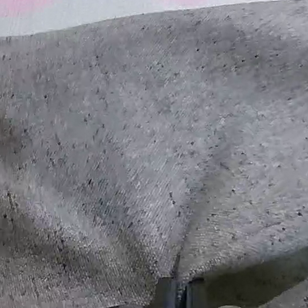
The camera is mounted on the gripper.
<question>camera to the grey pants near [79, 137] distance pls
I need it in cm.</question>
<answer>20.9 centimetres</answer>
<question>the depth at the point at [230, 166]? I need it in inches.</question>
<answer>8.2 inches</answer>
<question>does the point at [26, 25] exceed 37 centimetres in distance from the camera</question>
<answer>No</answer>
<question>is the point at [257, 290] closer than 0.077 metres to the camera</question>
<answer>No</answer>
